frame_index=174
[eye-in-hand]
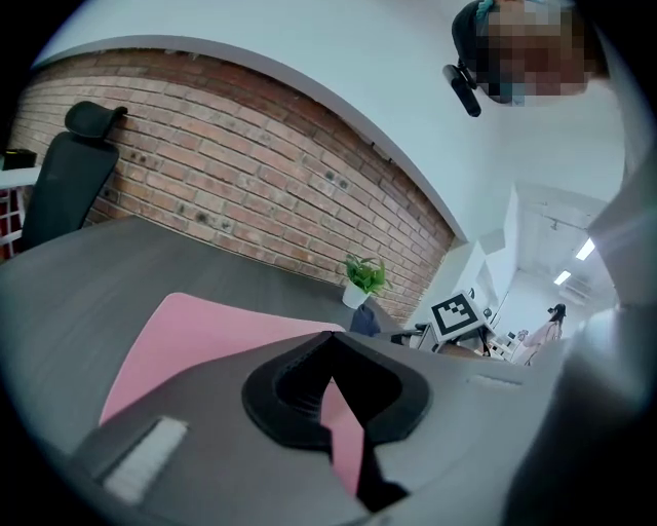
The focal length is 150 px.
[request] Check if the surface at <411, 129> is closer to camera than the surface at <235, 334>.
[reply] No.
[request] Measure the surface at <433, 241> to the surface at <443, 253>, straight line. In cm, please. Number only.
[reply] 22.7
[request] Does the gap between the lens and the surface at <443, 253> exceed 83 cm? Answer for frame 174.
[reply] Yes.
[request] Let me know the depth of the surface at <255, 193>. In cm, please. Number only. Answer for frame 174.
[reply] 51.5
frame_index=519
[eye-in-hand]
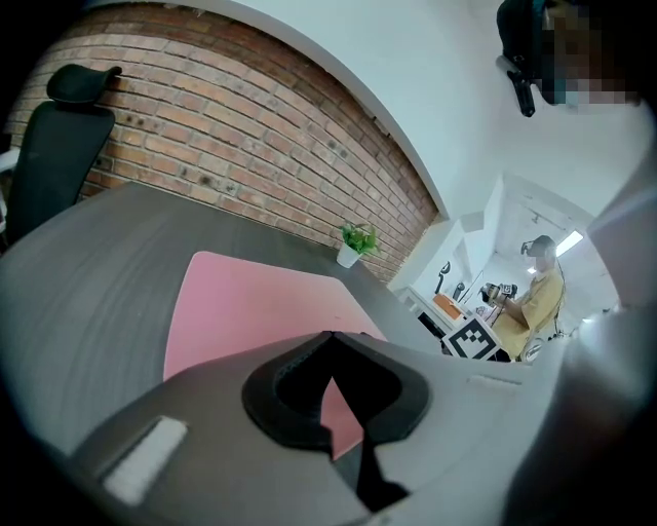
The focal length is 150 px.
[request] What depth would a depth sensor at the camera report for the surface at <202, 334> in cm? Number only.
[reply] 16.0
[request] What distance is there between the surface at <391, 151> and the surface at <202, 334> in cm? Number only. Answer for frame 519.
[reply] 100.7
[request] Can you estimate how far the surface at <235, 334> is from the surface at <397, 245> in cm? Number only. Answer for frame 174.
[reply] 86.4
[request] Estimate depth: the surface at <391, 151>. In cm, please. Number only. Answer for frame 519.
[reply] 70.6
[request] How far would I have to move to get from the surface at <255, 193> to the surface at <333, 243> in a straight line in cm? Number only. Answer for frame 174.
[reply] 38.7
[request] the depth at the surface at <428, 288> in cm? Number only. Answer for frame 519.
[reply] 147.7
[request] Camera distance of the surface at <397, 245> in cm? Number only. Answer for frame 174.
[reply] 85.7
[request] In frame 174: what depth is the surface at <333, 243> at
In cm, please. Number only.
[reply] 70.3
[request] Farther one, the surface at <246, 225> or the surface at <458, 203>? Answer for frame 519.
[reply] surface at <458, 203>
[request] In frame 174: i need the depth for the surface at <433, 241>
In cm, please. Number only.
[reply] 97.8
